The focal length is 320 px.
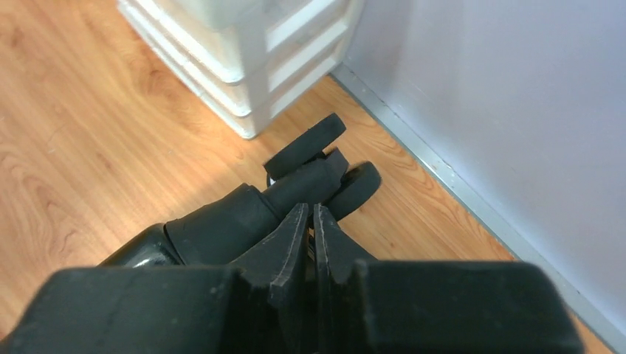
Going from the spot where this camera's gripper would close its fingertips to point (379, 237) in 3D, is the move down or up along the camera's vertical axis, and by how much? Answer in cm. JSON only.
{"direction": "down", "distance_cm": 5.3}

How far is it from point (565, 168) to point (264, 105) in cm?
28.1

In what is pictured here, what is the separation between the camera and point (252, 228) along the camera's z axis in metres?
0.173

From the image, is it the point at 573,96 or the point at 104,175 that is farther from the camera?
the point at 104,175

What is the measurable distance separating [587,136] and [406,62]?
17.0 centimetres

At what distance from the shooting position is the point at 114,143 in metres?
0.350

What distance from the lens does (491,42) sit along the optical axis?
24.5 cm

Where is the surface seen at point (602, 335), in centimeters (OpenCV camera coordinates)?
(35.4, 19.4, 38.1)

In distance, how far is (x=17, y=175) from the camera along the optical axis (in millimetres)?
333

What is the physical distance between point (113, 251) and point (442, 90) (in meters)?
0.380

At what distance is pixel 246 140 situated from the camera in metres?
0.366

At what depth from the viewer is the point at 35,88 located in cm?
35.3

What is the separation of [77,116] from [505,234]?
52.1 centimetres

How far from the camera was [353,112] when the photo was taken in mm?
388

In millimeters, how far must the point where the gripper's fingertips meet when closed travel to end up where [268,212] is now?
35

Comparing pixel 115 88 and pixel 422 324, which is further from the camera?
pixel 115 88

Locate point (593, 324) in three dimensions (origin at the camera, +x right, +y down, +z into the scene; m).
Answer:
(0.344, 0.181, 0.381)

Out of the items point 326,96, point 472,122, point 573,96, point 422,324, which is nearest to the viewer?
point 422,324

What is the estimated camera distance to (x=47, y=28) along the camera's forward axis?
36.9 centimetres

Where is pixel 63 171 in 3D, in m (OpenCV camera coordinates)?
(-0.266, -0.004, 0.338)

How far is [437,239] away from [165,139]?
0.333 meters

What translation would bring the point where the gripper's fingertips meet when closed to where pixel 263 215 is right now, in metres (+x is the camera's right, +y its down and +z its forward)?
(-0.020, 0.005, 0.028)

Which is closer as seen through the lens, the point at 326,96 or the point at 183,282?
the point at 183,282

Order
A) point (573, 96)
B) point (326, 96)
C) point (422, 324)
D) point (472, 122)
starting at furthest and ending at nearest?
point (326, 96) > point (472, 122) > point (573, 96) > point (422, 324)

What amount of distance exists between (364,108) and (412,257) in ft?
0.611

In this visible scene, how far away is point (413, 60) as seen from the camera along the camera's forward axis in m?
0.323

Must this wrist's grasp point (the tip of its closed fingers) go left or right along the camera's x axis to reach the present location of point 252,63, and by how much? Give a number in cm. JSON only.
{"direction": "left", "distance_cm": 3.6}
